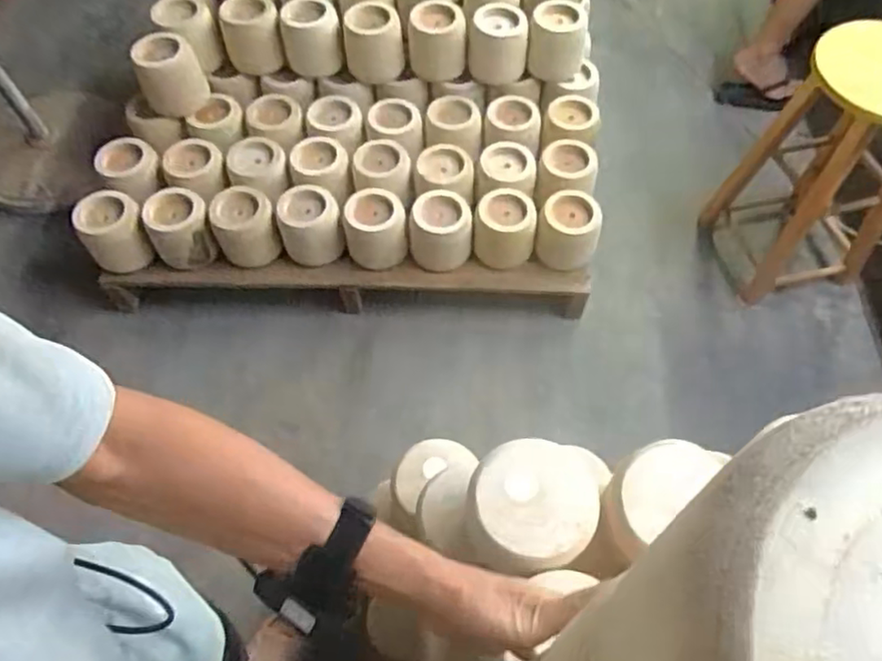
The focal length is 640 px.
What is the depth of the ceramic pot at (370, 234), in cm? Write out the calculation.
Opposite edges: (374, 188), (374, 271)
Real size ≈ 18.2 cm
Size in the image = 271 - 188 = 83 px
Depth = focal length * real size / size in the image = 640 * 18.2 / 83 = 140.3 cm
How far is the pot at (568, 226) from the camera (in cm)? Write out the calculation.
Opposite edges: (567, 190), (567, 272)
Real size ≈ 18.3 cm
Size in the image = 272 - 190 = 82 px
Depth = focal length * real size / size in the image = 640 * 18.3 / 82 = 142.8 cm
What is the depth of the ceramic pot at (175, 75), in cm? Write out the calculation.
Opposite edges: (147, 34), (188, 116)
Real size ≈ 20.8 cm
Size in the image = sqrt((188 - 147)^2 + (116 - 34)^2) = 92 px
Depth = focal length * real size / size in the image = 640 * 20.8 / 92 = 144.7 cm
